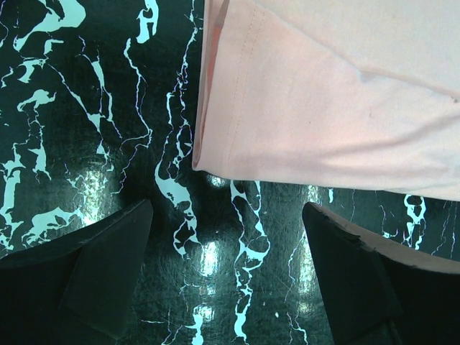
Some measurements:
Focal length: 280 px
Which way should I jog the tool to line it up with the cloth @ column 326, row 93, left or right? right
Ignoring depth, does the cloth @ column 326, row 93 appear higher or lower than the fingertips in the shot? higher
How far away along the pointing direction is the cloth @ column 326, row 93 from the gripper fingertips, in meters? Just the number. 0.114
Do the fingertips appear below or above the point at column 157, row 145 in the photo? below
